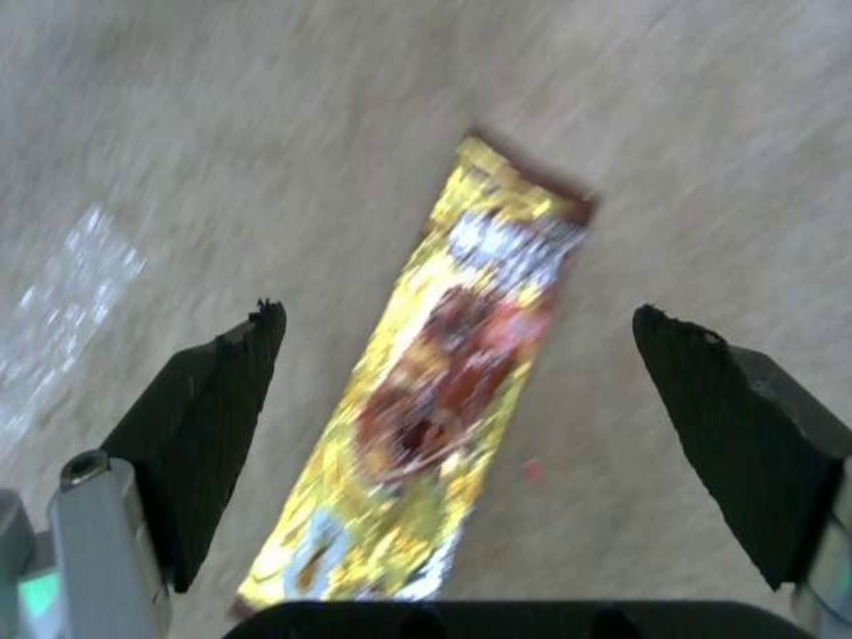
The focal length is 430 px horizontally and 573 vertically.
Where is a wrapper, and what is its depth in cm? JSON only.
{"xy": [435, 418], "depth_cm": 20.1}
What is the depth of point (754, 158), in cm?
22.4
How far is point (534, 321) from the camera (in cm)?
20.8
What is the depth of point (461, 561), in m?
0.198
